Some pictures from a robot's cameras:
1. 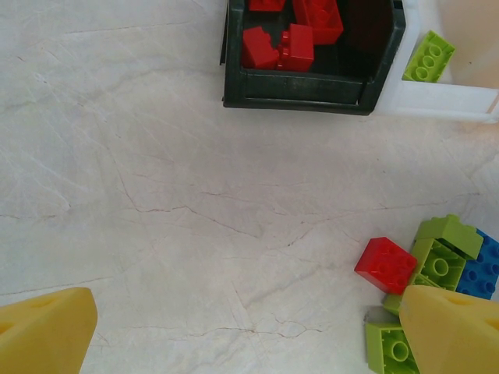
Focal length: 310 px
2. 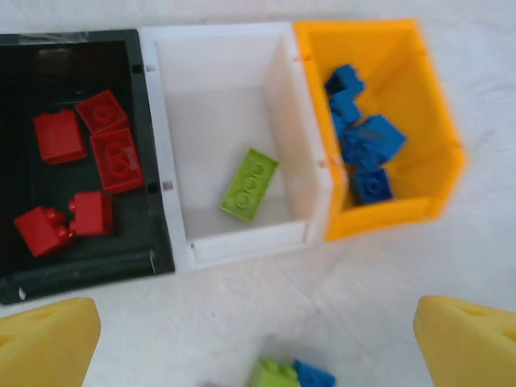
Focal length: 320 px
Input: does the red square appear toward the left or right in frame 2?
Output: left
